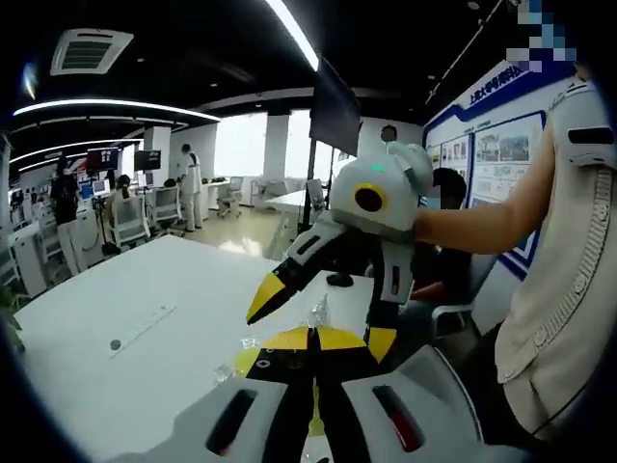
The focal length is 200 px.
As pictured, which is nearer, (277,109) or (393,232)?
(393,232)

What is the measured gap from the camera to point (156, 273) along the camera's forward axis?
2.078ft

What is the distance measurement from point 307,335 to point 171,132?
7.821 m

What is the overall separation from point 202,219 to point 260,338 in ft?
13.857

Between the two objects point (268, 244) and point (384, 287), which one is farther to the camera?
point (268, 244)

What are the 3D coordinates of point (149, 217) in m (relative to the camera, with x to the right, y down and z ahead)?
(-2.579, -0.224, 2.474)

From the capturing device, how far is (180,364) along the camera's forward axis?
1.025 ft

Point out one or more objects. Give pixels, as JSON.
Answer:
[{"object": "wall poster", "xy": [501, 158]}]

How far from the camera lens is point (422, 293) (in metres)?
0.913

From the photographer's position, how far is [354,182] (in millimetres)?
151

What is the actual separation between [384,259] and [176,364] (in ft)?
1.565

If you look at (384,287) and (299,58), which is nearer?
(384,287)

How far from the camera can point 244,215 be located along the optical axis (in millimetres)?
4639

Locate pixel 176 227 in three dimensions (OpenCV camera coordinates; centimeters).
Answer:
(-260.3, -8.6, 329.4)

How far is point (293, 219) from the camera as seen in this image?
12.174 ft

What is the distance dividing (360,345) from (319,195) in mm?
998

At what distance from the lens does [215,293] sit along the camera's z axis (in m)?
0.598

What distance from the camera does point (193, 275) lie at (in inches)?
26.66
